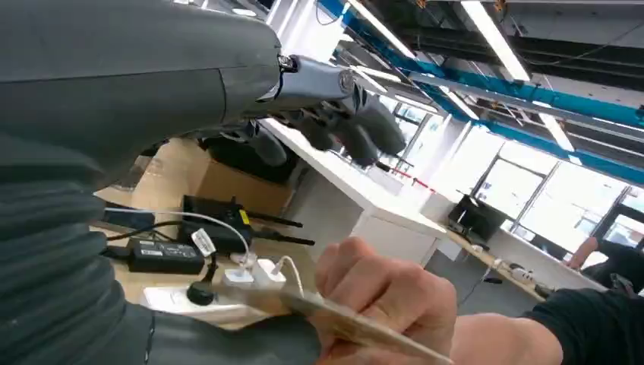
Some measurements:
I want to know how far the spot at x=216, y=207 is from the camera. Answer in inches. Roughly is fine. About 28 inches.
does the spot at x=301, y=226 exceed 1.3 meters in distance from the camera No.
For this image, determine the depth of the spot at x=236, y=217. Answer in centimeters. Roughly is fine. About 67 centimeters.
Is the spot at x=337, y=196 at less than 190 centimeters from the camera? Yes.
